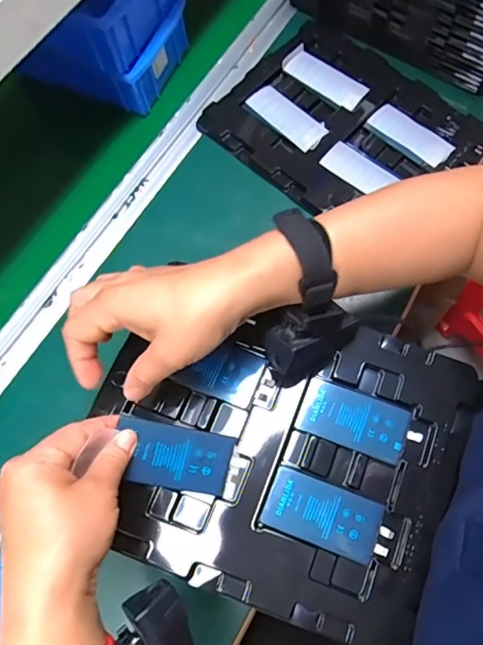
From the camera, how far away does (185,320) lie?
29.5cm

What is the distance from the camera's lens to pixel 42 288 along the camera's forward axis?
51.4cm

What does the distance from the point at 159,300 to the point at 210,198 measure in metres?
0.26

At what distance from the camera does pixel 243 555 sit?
33.1cm

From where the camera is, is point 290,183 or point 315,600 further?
point 290,183

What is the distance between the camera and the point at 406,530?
325 millimetres

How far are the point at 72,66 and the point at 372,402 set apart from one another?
465 millimetres

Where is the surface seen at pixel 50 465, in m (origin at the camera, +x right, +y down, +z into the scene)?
(-0.111, 0.085, 0.299)

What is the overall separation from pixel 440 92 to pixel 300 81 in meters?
0.18

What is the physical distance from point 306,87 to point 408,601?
1.759ft

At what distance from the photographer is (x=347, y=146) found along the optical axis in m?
0.53

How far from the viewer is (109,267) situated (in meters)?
0.49

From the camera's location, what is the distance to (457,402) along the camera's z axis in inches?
13.78

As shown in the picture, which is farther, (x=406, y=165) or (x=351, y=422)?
(x=406, y=165)

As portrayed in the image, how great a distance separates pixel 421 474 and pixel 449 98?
47.5 cm

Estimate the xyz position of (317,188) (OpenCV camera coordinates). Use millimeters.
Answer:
(85, -145, 511)

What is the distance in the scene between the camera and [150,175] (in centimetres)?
54.8

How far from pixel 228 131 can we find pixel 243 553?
0.43 metres

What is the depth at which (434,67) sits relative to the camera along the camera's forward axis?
0.55 metres

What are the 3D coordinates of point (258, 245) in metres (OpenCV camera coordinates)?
(0.012, -0.049, 0.308)

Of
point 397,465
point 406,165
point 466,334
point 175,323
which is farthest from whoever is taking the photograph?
point 466,334

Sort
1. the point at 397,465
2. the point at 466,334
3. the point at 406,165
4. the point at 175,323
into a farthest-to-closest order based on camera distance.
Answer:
the point at 466,334 > the point at 406,165 > the point at 397,465 > the point at 175,323

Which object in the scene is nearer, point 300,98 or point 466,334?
point 300,98
